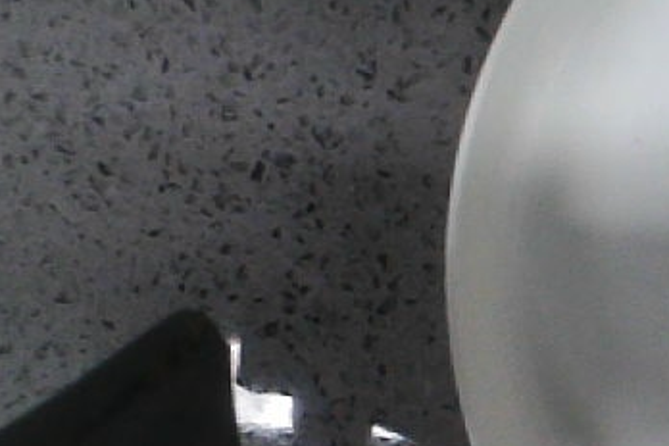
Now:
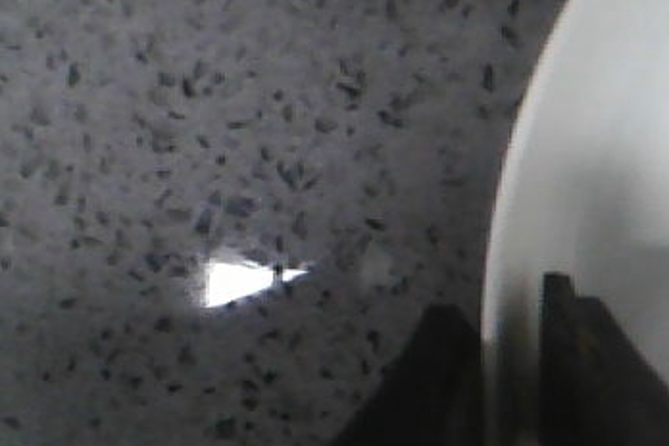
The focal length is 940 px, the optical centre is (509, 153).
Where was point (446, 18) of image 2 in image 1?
[437, 22]
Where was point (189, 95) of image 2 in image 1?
[249, 78]
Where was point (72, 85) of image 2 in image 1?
[165, 72]
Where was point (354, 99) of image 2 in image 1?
[369, 81]
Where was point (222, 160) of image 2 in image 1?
[271, 126]
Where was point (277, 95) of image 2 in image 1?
[313, 78]
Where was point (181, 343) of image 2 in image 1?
[239, 263]
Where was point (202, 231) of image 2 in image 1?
[256, 179]
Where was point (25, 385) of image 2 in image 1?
[121, 296]
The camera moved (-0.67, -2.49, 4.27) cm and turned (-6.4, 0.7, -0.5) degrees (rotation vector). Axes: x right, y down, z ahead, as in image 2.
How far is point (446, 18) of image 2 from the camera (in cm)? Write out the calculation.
Match in image 1: (437, 22)
Lens distortion: small
With the camera's turn undone = (437, 22) rotated by (6.4, -0.7, 0.5) degrees = (425, -88)
Parallax in y = -88 - 18 = -106 px
Pixels from centre = -88 - 153 = -241 px
Depth = (focal length * move down - pixels from centre * move ahead) / parallax = (940 * (-2.49) - (-241) * 4.27) / (-106) = (-2340.6 - (-1029.07)) / (-106) = -1311.53 / (-106) = 12.4 cm
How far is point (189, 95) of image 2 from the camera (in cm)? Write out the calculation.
Match in image 1: (249, 78)
Lens distortion: small
With the camera's turn undone = (249, 78) rotated by (6.4, -0.7, 0.5) degrees = (234, -32)
Parallax in y = -32 - 95 = -127 px
Pixels from centre = -32 - 153 = -185 px
Depth = (focal length * move down - pixels from centre * move ahead) / parallax = (940 * (-2.49) - (-185) * 4.27) / (-127) = (-2340.6 - (-789.95)) / (-127) = -1550.65 / (-127) = 12.2 cm
